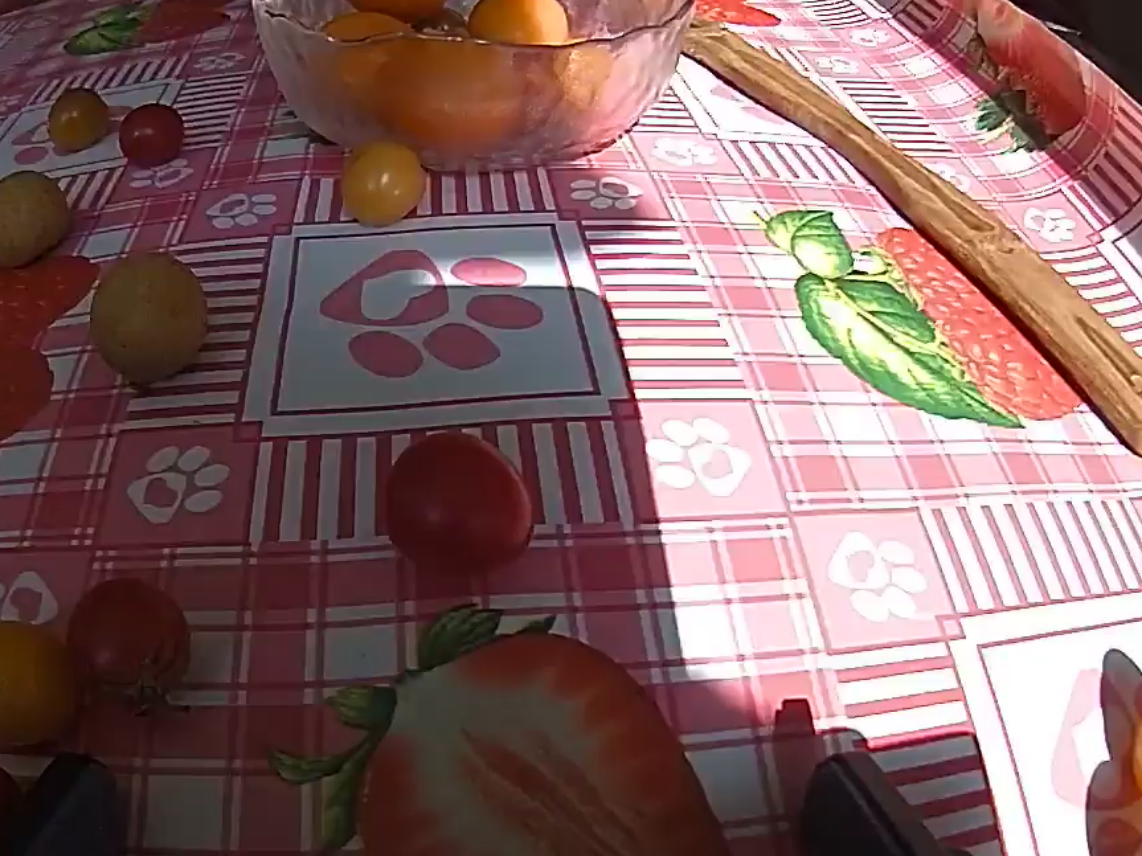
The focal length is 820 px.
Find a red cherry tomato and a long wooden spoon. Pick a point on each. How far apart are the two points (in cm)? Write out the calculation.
Red cherry tomato: pixel (453, 498), depth: about 12.1 cm
Long wooden spoon: pixel (1108, 372), depth: about 15.4 cm
Difference in the image plane: about 16.9 cm
Depth difference = 15.4 - 12.1 = 3.3 cm
Distance = sqrt(difference in the image plane^2 + depth difference^2) = sqrt(16.9^2 + 3.3^2) = 17.2 cm
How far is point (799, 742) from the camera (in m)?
0.116
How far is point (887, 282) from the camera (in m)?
0.181
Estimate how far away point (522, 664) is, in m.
0.124
